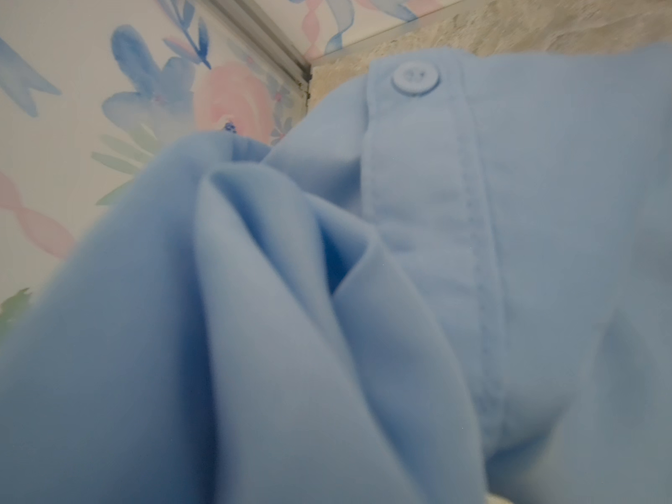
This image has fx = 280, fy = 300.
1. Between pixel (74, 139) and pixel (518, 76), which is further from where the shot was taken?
pixel (74, 139)
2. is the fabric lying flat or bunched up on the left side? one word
Bunched
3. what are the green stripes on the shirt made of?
No green stripes, it's plain light blue.
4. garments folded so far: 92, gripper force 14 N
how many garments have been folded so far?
92 garments
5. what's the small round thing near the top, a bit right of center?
It's a light blue button on the garment.
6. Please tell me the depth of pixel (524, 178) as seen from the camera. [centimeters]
6.5
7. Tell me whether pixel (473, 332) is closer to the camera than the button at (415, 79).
Yes.
